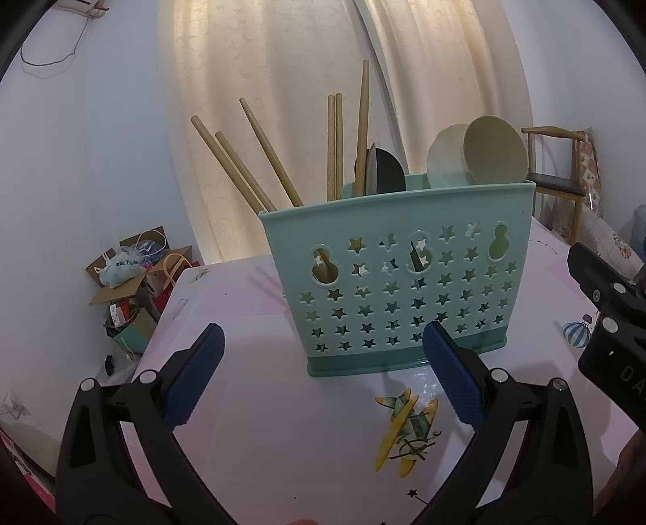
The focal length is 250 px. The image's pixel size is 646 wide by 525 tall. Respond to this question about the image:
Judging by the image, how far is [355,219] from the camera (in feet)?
0.381

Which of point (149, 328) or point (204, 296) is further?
point (149, 328)

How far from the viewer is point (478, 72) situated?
3.535 ft

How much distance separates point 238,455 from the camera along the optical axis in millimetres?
133

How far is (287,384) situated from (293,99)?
1302 millimetres

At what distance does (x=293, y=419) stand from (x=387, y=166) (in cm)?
18.4

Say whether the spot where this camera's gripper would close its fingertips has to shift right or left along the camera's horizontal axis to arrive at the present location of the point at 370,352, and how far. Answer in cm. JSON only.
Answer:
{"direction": "right", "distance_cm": 3.2}

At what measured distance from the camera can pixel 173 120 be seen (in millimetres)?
1078

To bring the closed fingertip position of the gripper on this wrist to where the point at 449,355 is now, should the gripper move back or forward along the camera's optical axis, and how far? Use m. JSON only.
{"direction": "back", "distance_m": 0.049}

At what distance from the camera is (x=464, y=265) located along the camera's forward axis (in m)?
0.120

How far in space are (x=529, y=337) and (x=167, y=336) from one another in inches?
16.10

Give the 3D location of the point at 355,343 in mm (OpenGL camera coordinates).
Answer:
(21, -55, -151)

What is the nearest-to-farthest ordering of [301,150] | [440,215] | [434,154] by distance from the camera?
[440,215] < [434,154] < [301,150]

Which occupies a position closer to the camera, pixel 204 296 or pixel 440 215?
pixel 440 215

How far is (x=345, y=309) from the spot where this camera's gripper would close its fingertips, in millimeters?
16

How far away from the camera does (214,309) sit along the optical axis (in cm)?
29.7

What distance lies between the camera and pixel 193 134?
1187 millimetres

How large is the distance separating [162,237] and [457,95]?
1.922m

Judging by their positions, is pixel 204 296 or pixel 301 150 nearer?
pixel 204 296

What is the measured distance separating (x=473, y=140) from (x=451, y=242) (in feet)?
0.247

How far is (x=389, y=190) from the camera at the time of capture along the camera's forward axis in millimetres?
122

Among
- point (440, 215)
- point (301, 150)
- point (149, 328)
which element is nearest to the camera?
point (440, 215)

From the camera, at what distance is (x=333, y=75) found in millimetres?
1036

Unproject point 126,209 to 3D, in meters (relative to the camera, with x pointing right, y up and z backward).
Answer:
(-1.136, 0.273, -1.078)

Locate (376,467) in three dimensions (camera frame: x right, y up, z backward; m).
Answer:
(0.035, -0.136, -0.114)

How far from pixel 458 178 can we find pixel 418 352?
122 mm

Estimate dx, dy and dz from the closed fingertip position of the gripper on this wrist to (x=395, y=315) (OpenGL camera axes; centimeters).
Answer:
(4.2, 0.1, -0.7)
